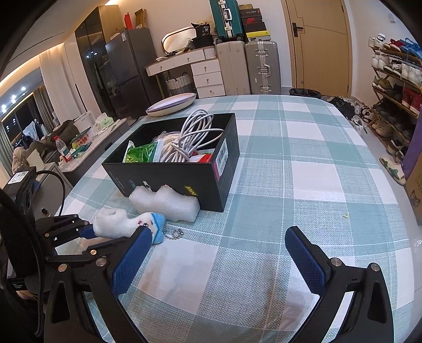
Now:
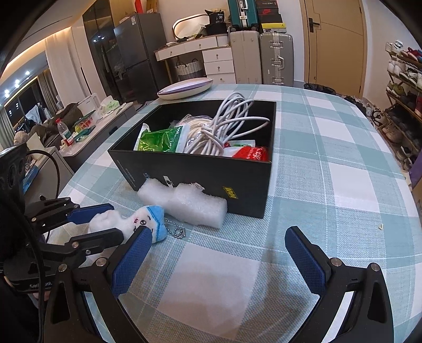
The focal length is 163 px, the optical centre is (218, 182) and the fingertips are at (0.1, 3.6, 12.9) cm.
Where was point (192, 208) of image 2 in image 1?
[169, 207]
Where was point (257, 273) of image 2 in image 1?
[215, 256]
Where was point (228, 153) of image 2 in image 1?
[194, 160]
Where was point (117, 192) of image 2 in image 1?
[111, 199]
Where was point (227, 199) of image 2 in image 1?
[195, 197]
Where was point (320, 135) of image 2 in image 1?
[287, 137]
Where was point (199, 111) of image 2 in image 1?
[174, 127]
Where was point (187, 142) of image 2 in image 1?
[162, 154]
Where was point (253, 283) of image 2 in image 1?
[211, 264]
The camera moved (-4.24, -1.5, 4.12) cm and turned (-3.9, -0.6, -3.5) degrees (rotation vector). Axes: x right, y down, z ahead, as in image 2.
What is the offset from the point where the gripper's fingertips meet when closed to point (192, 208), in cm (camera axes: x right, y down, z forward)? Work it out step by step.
Match in image 1: (169, 207)
Lens distortion: too large to triangulate
Estimated depth ≈ 15.3 cm
Right of the camera = (x - centre x) × depth / focal length = (192 - 218) × 15.3 / 163 = -2.4 cm
Down from the camera = (y - centre y) × depth / focal length = (208 - 182) × 15.3 / 163 = 2.4 cm
From the fingertips = (right, down, depth) - fingertips = (-2.4, 2.4, 15.3) - (0.1, 3.6, 12.9) = (-2.5, -1.2, 2.4) cm
Between the fingers? no
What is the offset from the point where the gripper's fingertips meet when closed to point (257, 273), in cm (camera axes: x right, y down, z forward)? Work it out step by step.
Match in image 1: (215, 256)
Lens distortion: too large to triangulate
Estimated depth ≈ 13.3 cm
Right of the camera ≈ 3.7 cm
Down from the camera ≈ 8.6 cm
From the fingertips = (right, down, depth) - fingertips = (3.7, 8.6, 13.3) - (0.1, 3.6, 12.9) = (3.6, 5.0, 0.4) cm
Between the fingers? no
